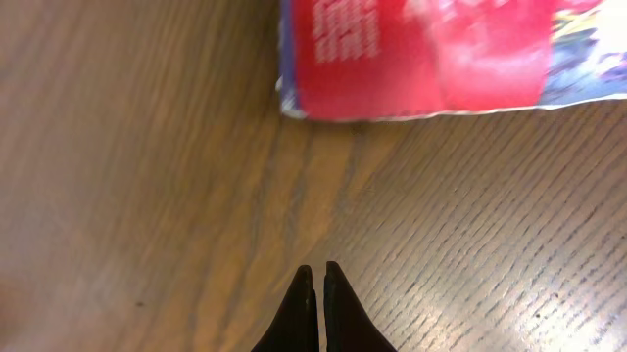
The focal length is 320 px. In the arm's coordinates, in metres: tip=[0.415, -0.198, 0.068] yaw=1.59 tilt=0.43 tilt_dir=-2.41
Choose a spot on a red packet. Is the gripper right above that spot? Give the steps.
Red packet: pixel (421, 54)
Where the gripper would land: (353, 224)
Gap right in the image ~ 0.030 m
Gap up in the image ~ 0.073 m
Image right, in the arm's axes = (cos(yaw), sin(yaw)) = (cos(1.59), sin(1.59)) = (-0.019, 1.000)
Image up, in the arm's axes = (-sin(yaw), cos(yaw)) = (-1.000, -0.019)
Move = gap right * image right + gap up * image up = 0.030 * (-0.019, 1.000) + 0.073 * (-1.000, -0.019) = (-0.074, 0.029) m
Goal = tip + move = (0.415, -0.198) + (-0.074, 0.029) = (0.341, -0.169) m
Length of the move = sqrt((-0.074)**2 + 0.029**2) = 0.079 m
Lined up (within 0.02 m)? 0.079 >= 0.02, so no
